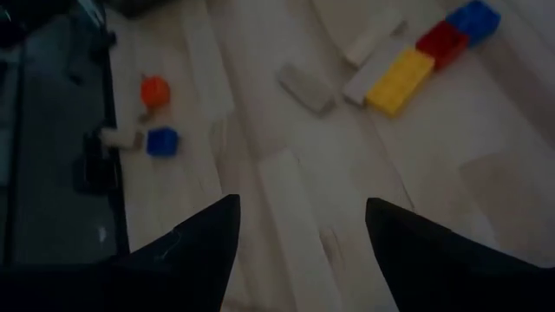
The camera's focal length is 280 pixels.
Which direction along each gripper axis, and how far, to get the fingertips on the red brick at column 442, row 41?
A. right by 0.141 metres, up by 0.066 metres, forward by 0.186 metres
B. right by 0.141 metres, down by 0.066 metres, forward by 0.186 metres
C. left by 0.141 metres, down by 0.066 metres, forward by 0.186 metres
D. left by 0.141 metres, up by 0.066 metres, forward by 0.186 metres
A

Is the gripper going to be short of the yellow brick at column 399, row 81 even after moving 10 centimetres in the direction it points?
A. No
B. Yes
B

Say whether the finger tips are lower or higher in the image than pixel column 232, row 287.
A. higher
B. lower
A

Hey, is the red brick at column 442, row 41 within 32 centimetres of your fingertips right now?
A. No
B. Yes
B

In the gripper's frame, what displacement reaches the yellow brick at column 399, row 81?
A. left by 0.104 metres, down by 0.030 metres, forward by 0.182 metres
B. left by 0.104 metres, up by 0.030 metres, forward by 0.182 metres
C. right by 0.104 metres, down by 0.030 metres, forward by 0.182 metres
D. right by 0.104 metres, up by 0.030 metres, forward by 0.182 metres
D

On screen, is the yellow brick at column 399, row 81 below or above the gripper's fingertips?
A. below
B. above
B

